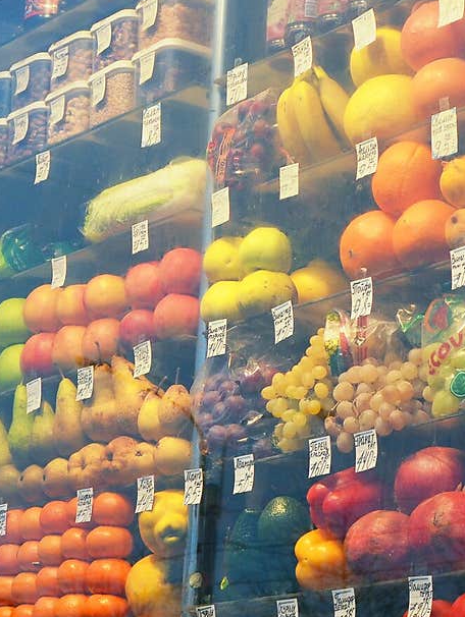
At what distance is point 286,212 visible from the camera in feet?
10.1

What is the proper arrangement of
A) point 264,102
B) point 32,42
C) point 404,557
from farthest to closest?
point 32,42 > point 264,102 > point 404,557

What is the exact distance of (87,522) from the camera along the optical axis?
10.7 feet

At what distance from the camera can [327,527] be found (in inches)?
110

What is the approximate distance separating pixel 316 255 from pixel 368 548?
636 millimetres

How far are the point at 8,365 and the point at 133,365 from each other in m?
0.46

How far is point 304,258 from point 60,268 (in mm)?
772

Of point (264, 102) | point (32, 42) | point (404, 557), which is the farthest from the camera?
point (32, 42)

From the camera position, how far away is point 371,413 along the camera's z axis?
2.78 m

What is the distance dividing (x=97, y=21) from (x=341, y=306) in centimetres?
120

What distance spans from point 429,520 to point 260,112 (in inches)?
39.8

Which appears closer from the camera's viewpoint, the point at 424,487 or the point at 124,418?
the point at 424,487

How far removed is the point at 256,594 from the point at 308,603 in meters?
0.13

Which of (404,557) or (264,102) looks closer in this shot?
(404,557)

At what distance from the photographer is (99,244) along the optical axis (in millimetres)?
3505

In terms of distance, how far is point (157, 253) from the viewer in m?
3.35

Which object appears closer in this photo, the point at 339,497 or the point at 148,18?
the point at 339,497

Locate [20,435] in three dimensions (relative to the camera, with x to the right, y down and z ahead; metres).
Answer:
(-0.50, 0.30, 3.51)

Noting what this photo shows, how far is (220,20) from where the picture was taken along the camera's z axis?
3.41 metres

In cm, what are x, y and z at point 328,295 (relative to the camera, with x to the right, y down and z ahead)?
(19, -3, 295)

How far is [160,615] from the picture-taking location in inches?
120

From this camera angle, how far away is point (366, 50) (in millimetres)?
3028

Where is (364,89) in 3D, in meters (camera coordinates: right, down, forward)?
(0.27, -0.44, 2.98)
